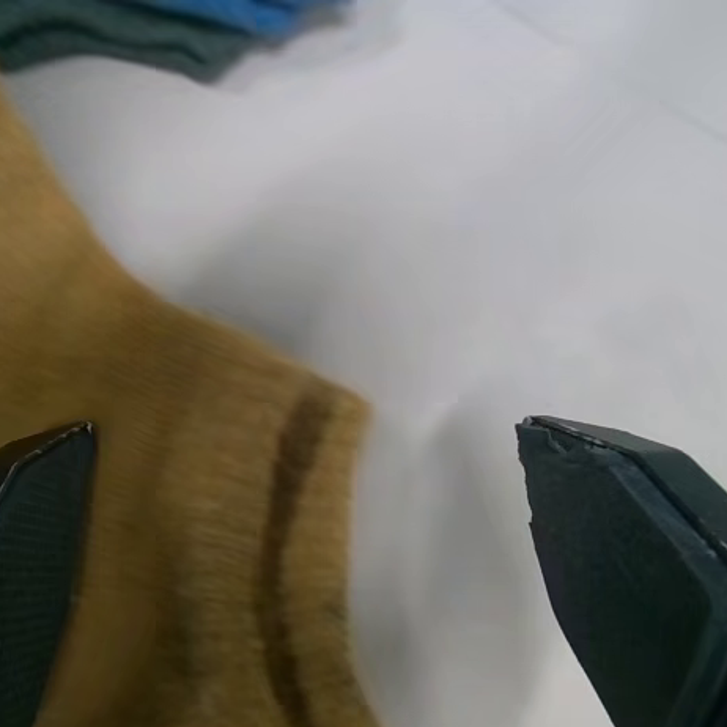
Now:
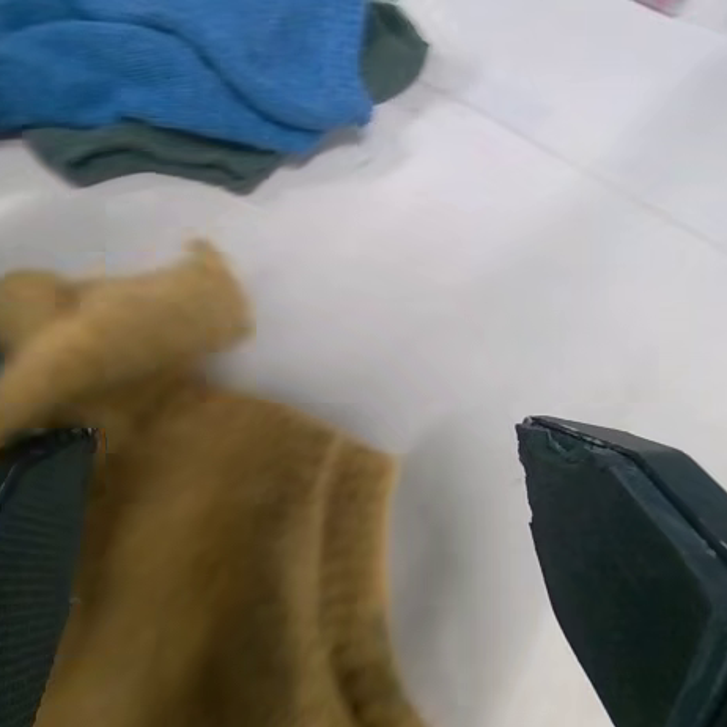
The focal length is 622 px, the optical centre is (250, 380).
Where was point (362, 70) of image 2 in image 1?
out of view
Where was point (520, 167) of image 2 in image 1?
[519, 61]
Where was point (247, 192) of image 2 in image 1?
[211, 81]
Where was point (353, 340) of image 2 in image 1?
[338, 255]
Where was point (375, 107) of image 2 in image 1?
out of view
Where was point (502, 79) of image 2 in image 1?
out of view
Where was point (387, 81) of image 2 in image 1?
out of view
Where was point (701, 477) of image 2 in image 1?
on the gripper
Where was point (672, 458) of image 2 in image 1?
on the gripper
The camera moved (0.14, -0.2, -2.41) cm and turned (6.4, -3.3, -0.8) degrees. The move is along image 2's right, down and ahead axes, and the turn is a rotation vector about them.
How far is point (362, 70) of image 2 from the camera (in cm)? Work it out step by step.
Match in image 1: out of view, so can't triangulate
Depth by eye ≈ 25.2 cm
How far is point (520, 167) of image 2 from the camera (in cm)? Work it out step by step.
Match in image 1: (519, 61)
Lens distortion: small
Corrected for the turn = (519, 61) rotated by (-6.4, 3.3, 0.8) degrees = (552, 141)
Parallax in x = 552 − 520 = 32 px
Pixels from centre = 552 − 250 = 302 px
Depth = (focal length × move right − pixels from centre × move ahead) / parallax = (622 × 0.14 − 302 × (-2.41)) / 32 = (87.08 − (-727.82)) / 32 = 814.9 / 32 = 25.5 cm
